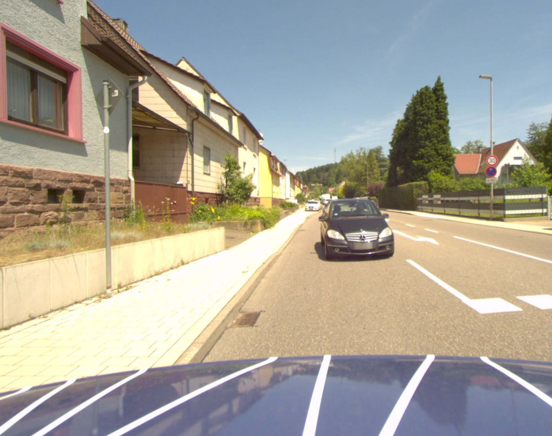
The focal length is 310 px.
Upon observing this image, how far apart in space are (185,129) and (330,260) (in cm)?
881

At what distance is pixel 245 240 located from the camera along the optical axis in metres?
12.3

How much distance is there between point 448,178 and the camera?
27.2m

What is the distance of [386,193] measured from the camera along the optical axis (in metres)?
40.7

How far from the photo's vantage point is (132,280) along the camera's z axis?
5.75m

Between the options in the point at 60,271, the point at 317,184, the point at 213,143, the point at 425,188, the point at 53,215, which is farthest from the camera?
the point at 317,184

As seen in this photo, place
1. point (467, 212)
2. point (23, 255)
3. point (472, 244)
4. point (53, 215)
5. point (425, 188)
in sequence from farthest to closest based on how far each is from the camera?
point (425, 188), point (467, 212), point (472, 244), point (53, 215), point (23, 255)

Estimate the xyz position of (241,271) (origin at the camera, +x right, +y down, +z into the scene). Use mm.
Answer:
(-680, 1186, 7207)

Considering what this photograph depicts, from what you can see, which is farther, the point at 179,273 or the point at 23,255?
the point at 179,273

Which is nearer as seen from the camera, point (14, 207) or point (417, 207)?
point (14, 207)

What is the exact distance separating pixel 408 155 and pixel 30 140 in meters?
33.0

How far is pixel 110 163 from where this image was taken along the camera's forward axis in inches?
355

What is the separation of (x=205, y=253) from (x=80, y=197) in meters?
3.10

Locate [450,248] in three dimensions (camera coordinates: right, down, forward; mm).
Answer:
(5639, 980, 9018)

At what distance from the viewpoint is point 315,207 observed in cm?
3961

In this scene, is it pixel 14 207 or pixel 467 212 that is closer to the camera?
pixel 14 207

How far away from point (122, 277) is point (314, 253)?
555 cm

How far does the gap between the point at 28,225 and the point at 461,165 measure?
50248 millimetres

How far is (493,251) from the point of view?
25.7 feet

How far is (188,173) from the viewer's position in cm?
1376

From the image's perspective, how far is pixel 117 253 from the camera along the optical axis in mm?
5704

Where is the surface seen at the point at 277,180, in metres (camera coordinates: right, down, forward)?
(0.65, -5.26, 42.88)

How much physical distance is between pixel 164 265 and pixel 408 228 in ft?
39.7
